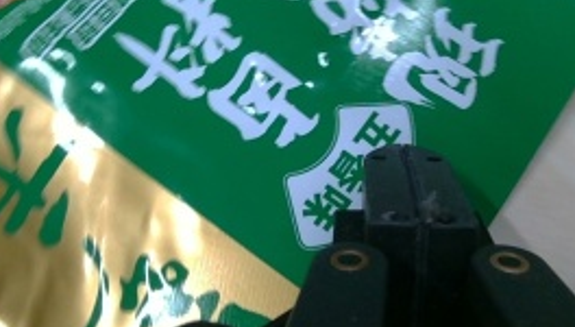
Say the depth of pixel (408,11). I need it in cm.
13.4

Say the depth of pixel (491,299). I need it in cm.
6.2

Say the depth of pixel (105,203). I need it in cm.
13.5

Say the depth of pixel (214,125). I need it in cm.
13.7

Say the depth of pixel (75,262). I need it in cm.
13.2

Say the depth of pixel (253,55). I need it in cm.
14.0

